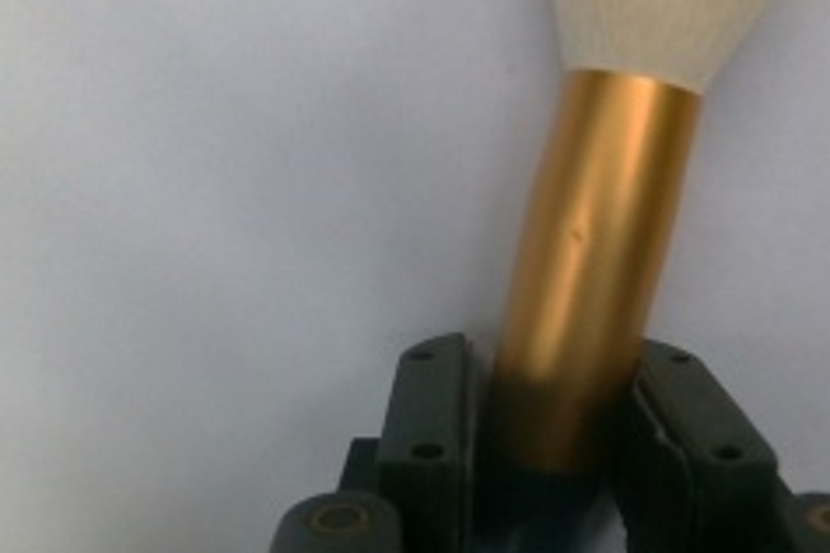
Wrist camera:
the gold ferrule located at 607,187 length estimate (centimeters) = 4
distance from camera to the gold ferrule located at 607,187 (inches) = 3
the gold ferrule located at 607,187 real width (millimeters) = 14
